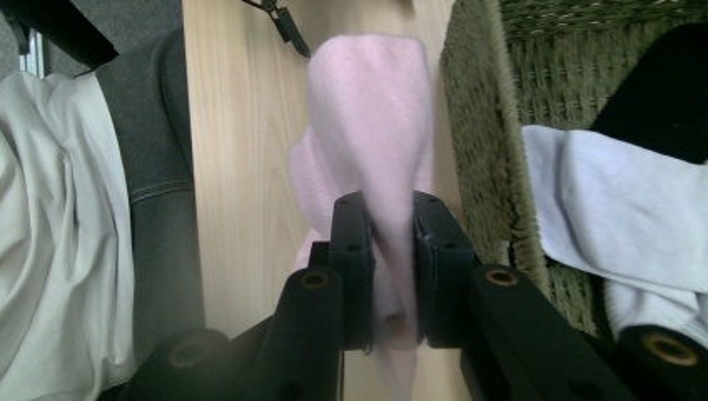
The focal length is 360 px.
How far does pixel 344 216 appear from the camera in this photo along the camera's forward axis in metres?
0.09

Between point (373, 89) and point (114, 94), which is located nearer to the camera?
point (373, 89)

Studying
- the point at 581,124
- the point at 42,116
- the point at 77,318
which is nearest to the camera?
the point at 581,124

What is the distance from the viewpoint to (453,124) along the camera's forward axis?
0.27 metres

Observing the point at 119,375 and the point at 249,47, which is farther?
the point at 119,375

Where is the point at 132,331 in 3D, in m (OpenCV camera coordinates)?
(-0.224, 0.133, 0.365)

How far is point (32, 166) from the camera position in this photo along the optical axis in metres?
0.32

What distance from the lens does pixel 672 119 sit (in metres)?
0.23

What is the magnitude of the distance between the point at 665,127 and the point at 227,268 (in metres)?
0.32

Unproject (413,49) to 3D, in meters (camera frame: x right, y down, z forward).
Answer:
(0.022, -0.055, 0.132)

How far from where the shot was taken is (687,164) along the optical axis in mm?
225

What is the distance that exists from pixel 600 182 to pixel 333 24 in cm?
22.9

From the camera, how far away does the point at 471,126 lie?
0.22 meters

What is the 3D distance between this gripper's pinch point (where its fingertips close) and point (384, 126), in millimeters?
29

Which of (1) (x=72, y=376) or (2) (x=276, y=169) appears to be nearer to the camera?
(2) (x=276, y=169)

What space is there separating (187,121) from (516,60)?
12.71 inches

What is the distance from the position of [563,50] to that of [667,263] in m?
0.16

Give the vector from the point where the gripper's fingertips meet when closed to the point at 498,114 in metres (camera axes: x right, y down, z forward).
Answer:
(0.057, -0.046, 0.053)

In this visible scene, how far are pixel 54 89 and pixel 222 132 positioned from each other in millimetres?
256

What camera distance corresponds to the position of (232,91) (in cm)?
30.5

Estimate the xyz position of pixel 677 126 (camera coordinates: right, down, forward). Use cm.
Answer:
(20.2, -4.6, 22.5)

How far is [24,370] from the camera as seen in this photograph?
31.6 cm

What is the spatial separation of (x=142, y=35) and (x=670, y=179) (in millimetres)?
1304

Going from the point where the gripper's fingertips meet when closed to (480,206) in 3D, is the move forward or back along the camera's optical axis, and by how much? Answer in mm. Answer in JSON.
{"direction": "forward", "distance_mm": 108}

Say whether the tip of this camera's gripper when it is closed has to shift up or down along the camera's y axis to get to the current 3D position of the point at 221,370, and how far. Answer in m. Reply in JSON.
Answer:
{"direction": "down", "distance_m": 0.019}

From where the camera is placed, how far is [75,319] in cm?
33.5

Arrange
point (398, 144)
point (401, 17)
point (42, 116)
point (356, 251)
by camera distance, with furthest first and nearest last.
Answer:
point (42, 116)
point (401, 17)
point (398, 144)
point (356, 251)
